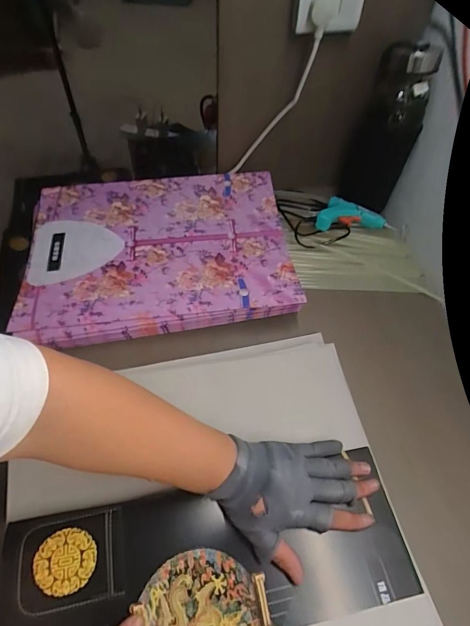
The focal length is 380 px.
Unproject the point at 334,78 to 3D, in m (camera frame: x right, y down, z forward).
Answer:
(0.146, -0.343, 0.550)

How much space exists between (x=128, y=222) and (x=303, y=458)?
0.434 meters

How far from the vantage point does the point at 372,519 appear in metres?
0.392

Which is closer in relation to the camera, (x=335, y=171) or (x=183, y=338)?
(x=183, y=338)

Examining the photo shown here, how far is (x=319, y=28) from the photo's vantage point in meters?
0.486

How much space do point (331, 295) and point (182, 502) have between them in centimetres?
37.2

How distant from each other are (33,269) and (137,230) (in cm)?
16.4

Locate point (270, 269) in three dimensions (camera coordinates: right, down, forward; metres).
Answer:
(0.051, -0.064, 0.548)

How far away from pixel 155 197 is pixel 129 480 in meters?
0.439

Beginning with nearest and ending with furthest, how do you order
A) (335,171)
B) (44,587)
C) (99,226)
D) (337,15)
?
(44,587)
(337,15)
(99,226)
(335,171)

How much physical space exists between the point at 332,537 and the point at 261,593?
0.091 metres

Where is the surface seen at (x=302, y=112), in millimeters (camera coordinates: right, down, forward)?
(105, -309, 579)

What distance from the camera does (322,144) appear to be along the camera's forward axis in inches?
25.15

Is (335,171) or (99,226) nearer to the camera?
(99,226)

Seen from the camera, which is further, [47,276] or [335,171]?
[335,171]

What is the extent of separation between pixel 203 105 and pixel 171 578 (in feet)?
5.278

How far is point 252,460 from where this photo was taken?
0.376 meters

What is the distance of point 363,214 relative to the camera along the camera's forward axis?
0.632 meters

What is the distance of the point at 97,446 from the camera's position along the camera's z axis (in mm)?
284

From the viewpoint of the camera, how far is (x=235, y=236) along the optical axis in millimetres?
588

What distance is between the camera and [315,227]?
0.609 m

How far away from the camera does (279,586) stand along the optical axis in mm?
366

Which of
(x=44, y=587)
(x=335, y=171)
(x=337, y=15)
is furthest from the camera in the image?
(x=335, y=171)
